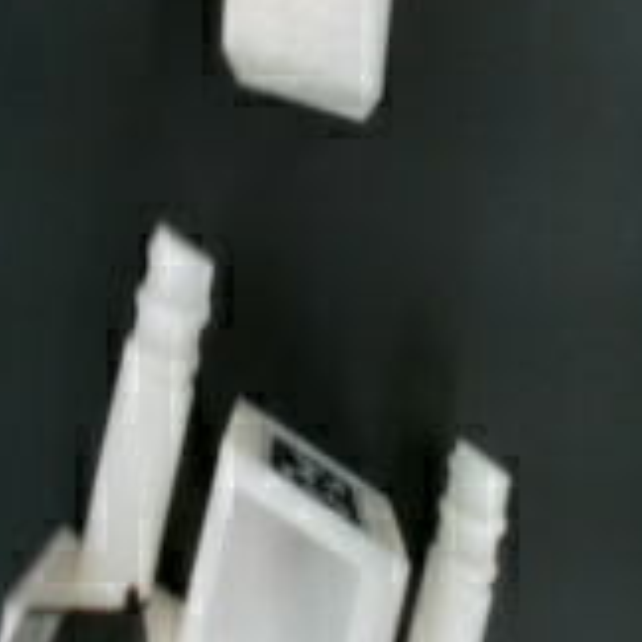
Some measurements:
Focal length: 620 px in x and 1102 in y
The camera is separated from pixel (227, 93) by 14.8 centimetres.
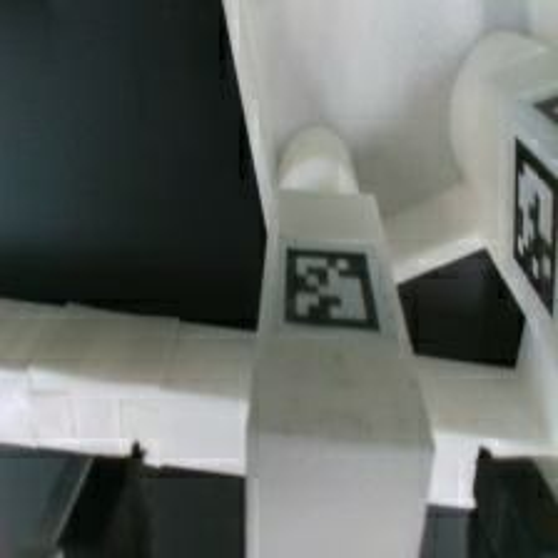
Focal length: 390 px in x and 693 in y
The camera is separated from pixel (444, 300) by 17.1 centimetres.
